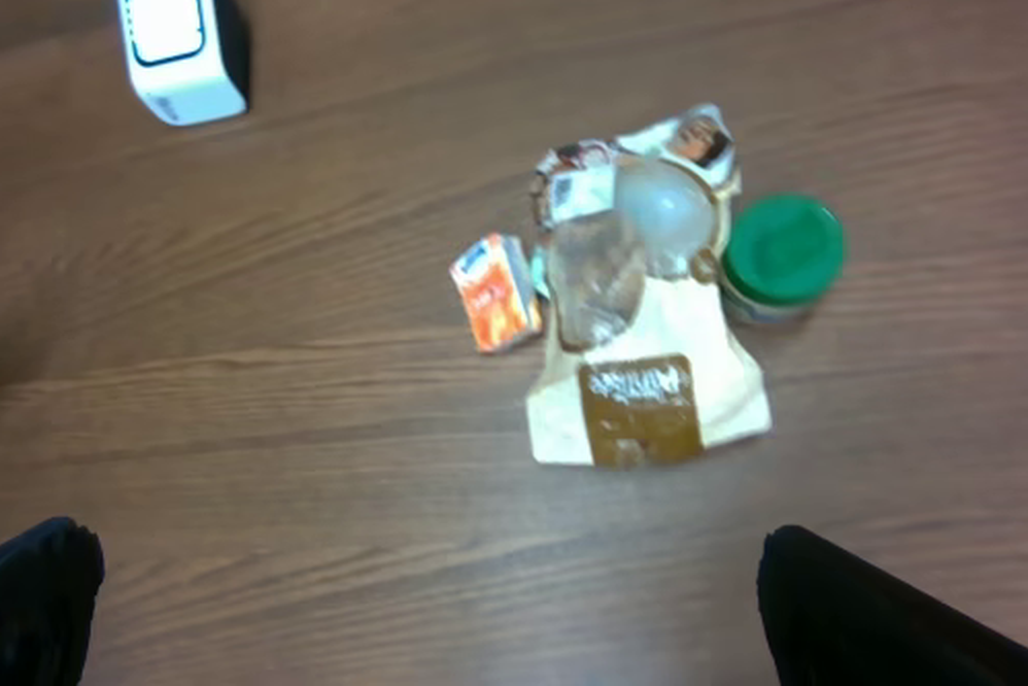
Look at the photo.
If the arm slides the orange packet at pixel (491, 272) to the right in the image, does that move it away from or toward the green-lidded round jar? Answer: toward
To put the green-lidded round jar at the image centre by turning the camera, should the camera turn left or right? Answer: right
